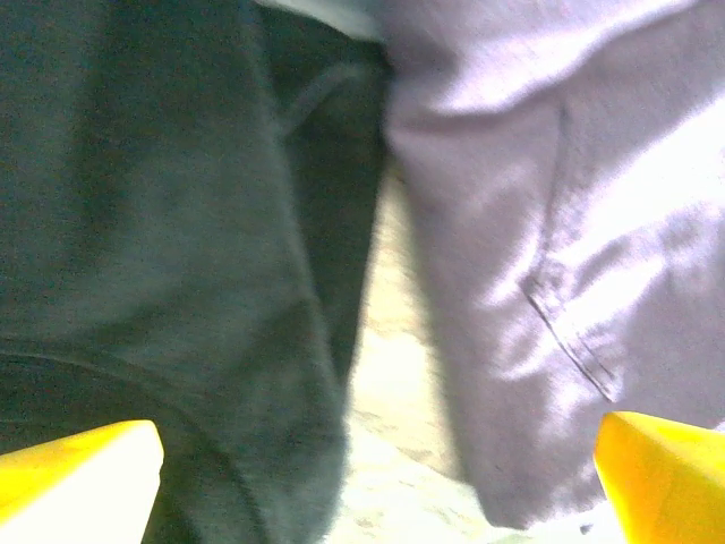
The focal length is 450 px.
- the black garment @ (x=187, y=209) side-to-side offset from the gripper axis (inches; use signs: + is right): -2.3
- the black garment @ (x=187, y=209) forward offset from the gripper tips along the gripper's pointing direction (inches): 2.6
- the black garment @ (x=187, y=209) vert. offset from the tool axis, wrist cam (inches; use signs: + is down): -1.2
